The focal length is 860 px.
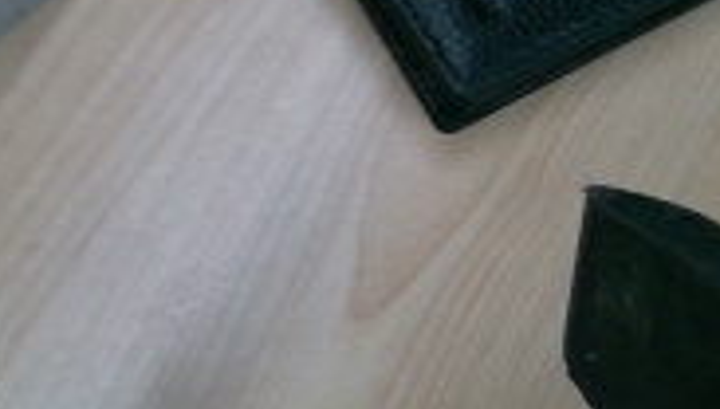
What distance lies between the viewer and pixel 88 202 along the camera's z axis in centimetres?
17.5

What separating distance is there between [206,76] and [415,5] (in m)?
0.046

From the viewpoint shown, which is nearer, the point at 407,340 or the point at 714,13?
the point at 407,340

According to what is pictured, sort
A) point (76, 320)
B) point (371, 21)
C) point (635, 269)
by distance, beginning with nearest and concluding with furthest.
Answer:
point (635, 269) → point (76, 320) → point (371, 21)

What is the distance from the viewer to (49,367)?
164 millimetres

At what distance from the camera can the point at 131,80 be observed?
0.184 m

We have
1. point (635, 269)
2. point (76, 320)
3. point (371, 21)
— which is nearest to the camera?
point (635, 269)

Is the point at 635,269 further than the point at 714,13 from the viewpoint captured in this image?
No

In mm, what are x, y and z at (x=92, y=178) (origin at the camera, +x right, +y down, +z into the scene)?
(-57, -5, 176)

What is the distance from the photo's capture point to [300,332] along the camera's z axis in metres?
0.172

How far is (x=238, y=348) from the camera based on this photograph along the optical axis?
0.170 metres

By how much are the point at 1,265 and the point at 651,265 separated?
12.8cm

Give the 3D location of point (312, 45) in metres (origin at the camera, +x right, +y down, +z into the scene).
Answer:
(-0.011, -0.035, 0.191)

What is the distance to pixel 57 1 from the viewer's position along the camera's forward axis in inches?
7.38

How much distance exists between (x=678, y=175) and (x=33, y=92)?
13.7 centimetres

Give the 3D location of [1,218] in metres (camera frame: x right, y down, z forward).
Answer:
(-0.076, 0.003, 0.171)

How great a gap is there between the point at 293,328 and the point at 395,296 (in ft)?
0.070

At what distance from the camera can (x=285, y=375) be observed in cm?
16.9

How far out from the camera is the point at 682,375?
8.9 centimetres

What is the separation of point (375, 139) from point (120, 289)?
6.2 centimetres

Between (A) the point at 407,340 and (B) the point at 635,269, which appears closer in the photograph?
(B) the point at 635,269

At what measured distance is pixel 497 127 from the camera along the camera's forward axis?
19.0cm

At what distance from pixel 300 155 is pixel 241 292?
32 millimetres
